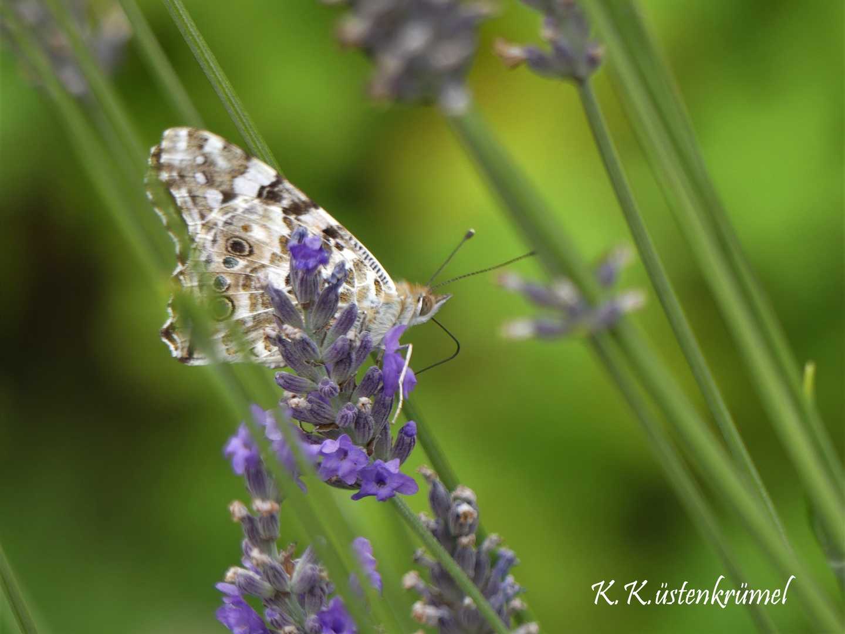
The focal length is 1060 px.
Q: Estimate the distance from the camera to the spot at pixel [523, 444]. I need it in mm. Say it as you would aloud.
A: One hundred sixty-three millimetres
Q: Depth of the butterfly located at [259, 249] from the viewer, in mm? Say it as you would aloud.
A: One hundred thirteen millimetres
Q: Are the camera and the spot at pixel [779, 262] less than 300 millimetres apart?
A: Yep
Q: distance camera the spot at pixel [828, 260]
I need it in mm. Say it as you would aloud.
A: One hundred fifty-three millimetres
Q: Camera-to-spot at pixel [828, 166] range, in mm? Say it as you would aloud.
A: One hundred fifty-four millimetres
